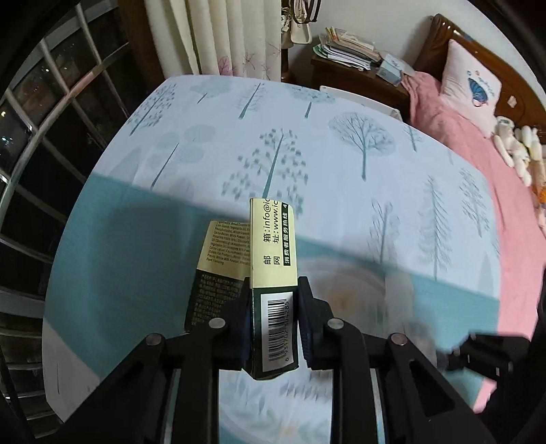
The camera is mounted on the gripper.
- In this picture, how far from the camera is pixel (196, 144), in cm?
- In camera coordinates, pixel (196, 144) has a depth of 22.7cm.
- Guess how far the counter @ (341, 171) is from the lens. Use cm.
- The range from the camera to the counter @ (341, 171) is 22.0cm.
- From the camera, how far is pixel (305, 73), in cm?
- Looking through the camera, pixel (305, 73) is about 89.8cm away.
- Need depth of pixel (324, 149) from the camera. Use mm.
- Pixel (324, 149) lies at roughly 230mm from the camera.
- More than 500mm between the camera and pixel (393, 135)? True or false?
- False
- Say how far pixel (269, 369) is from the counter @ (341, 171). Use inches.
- The counter @ (341, 171) lies at a distance from pixel (269, 369) of about 8.0in.
